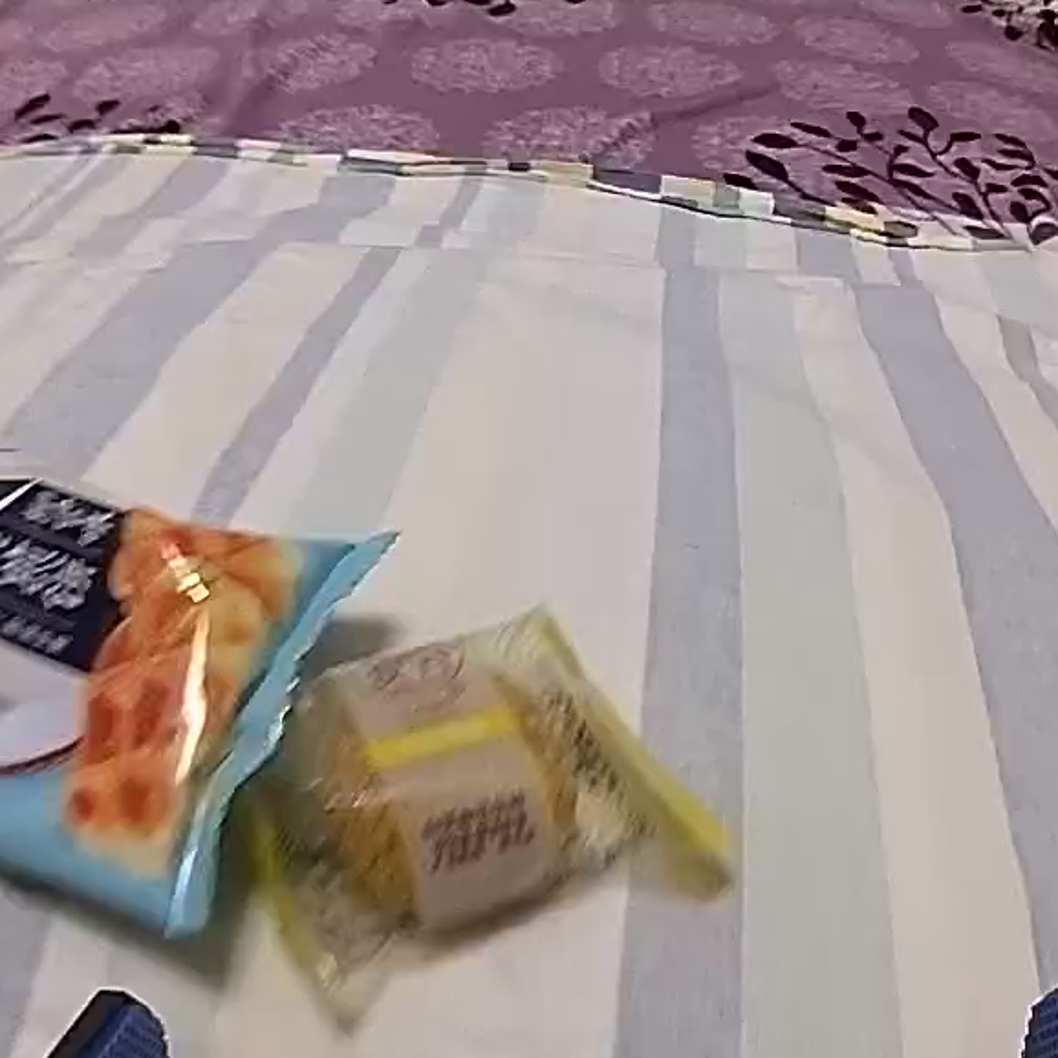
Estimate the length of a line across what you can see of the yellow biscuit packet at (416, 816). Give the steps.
Physical size ≈ 6.0 cm
Edge pixels: (258, 873), (637, 739)
Apparent size = sqrt((637 - 258)^2 + (873 - 739)^2) = 402 px
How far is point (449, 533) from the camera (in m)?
0.231
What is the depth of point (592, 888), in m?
0.170
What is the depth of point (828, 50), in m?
0.712
